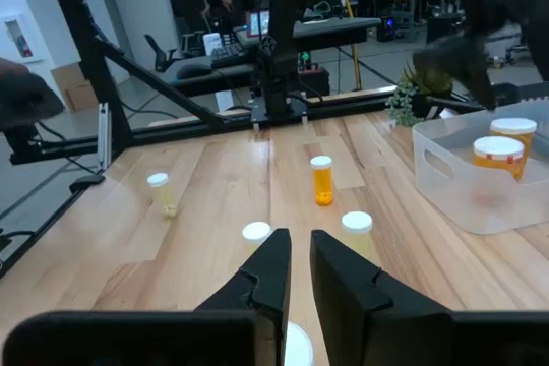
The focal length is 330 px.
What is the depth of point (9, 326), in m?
0.321
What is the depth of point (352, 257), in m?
0.083
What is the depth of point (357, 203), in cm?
42.3
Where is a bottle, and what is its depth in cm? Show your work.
Position in the image: (158, 179)
Edges: (156, 174), (170, 217)
Apparent span = sqrt((170 - 156)^2 + (217 - 174)^2) = 45 px
Actual span ≈ 6.3 cm
Depth = focal length * actual span / apparent span = 330 * 6.3 / 45 = 46.2 cm
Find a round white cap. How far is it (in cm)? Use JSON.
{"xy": [298, 340], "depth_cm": 19.0}
